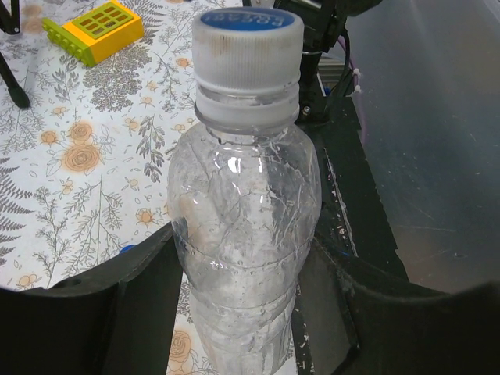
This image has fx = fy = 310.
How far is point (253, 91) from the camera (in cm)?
7.8
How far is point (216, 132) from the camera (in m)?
0.091
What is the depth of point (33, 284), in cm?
30.9
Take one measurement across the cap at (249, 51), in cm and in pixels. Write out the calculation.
True span ≈ 2.8 cm
Endpoints: (193, 51), (301, 51)
Apparent span = 301 - 193 = 108 px
